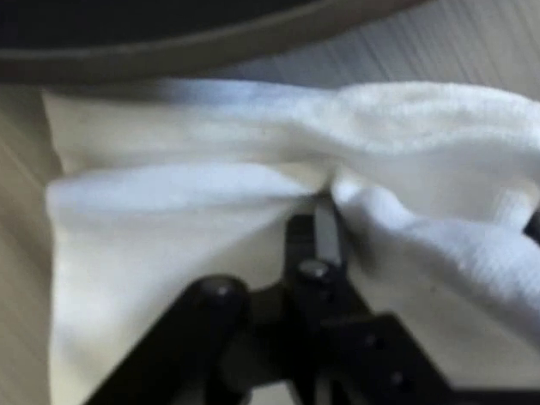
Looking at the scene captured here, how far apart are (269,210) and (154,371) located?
6.6cm

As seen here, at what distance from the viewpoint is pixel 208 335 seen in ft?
0.358

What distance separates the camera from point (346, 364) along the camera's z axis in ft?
0.312

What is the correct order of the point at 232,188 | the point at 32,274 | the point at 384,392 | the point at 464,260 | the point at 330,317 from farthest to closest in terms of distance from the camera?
the point at 32,274 > the point at 232,188 > the point at 464,260 > the point at 330,317 > the point at 384,392

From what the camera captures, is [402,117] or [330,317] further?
[402,117]

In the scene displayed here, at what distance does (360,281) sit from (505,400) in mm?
61

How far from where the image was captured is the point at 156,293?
0.552 ft

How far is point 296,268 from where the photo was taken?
129 millimetres

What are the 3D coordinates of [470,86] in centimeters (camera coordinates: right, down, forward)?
(5.1, -2.9, 15.5)

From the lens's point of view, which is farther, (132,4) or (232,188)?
(232,188)

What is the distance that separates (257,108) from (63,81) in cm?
5.3

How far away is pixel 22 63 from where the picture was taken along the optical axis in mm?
109

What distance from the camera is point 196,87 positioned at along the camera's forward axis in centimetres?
15.8

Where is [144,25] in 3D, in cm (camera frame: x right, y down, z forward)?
(-2.2, -3.1, 11.1)

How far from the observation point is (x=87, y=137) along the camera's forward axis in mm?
161

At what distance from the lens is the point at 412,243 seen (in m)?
0.141

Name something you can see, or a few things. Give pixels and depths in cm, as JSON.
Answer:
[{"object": "white folded tea towel", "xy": [169, 244], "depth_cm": 16.4}]

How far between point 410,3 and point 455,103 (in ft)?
0.172
